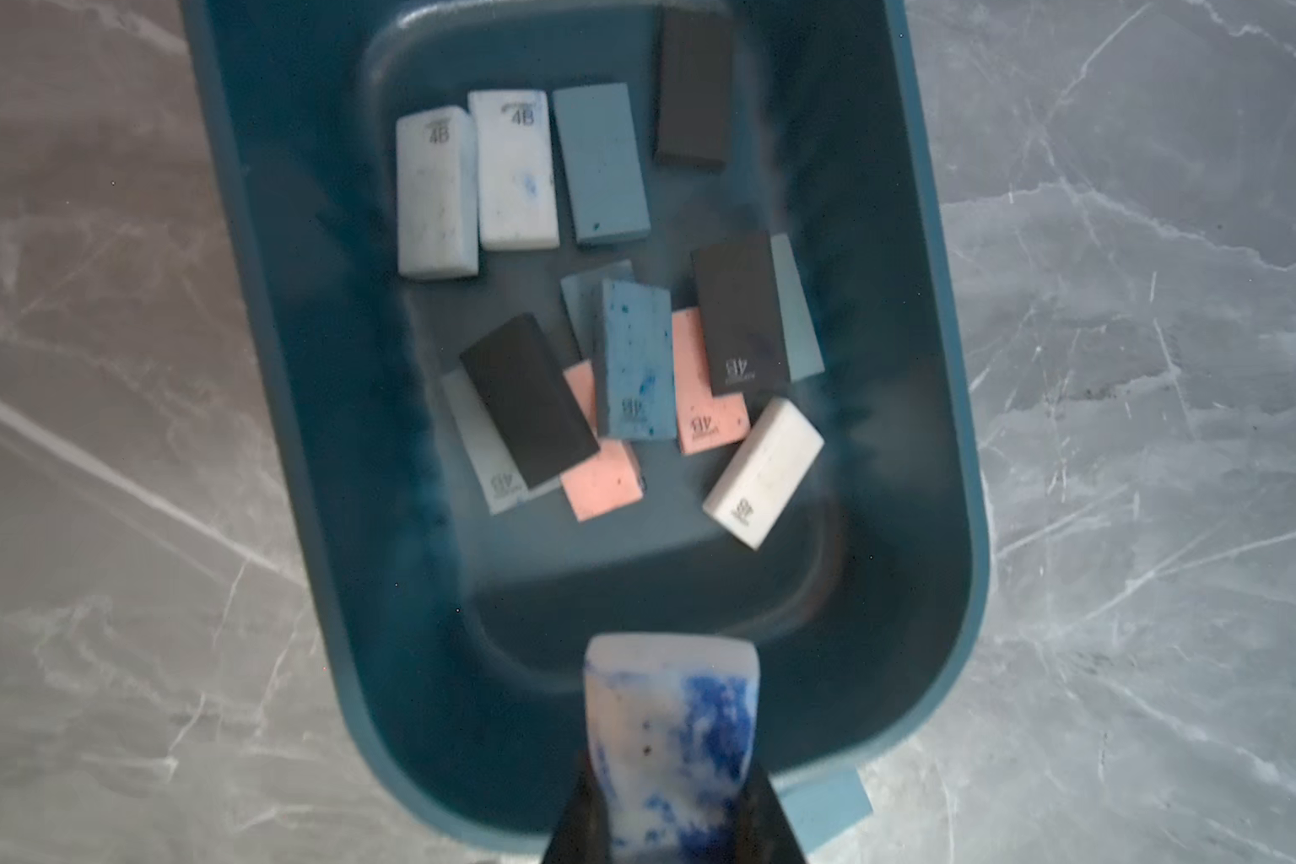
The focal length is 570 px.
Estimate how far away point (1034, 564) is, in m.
0.227
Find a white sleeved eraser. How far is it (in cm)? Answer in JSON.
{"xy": [436, 151], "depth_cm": 17.2}
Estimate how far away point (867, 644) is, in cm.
17.6
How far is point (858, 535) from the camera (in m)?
0.198
